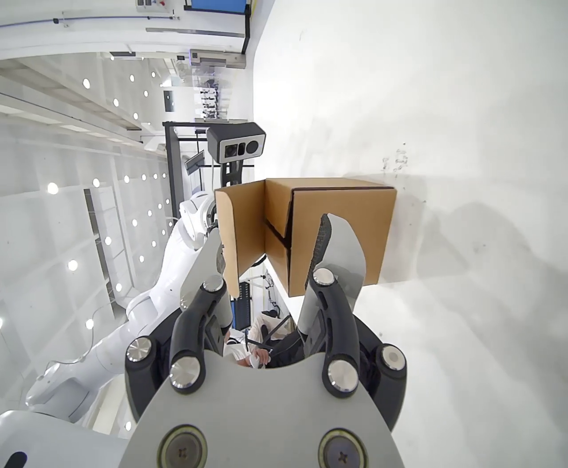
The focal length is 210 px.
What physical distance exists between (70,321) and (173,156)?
4.443m

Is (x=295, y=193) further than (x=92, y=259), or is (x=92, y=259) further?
(x=92, y=259)

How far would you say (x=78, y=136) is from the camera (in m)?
3.871

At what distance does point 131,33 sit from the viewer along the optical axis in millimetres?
2519

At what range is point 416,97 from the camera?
4.99 inches

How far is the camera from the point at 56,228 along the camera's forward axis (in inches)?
135.34

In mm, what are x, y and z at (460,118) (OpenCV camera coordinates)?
(98, -54, 103)

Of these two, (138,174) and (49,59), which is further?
(138,174)

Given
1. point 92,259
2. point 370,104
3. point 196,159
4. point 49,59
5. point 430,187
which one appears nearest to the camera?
point 430,187

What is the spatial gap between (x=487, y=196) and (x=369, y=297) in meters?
0.123

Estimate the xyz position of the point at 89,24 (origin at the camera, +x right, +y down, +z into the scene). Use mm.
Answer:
(-2210, -2398, 2322)

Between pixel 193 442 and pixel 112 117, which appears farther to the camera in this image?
pixel 112 117

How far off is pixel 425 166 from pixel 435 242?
46 mm

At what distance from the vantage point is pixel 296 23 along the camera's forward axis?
29.7 centimetres

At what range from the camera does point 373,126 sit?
6.60 inches

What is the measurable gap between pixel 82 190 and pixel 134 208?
1.223 metres

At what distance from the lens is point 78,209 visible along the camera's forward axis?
3893 millimetres

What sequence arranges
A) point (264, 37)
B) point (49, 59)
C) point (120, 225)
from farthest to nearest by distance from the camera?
point (120, 225) > point (49, 59) > point (264, 37)

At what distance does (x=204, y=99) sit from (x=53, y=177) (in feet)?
9.842

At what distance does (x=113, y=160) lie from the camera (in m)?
4.592

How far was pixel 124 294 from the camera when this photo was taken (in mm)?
4813

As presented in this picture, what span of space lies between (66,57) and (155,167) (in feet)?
9.175

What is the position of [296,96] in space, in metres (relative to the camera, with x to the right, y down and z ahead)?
(0.035, -0.190, 0.319)
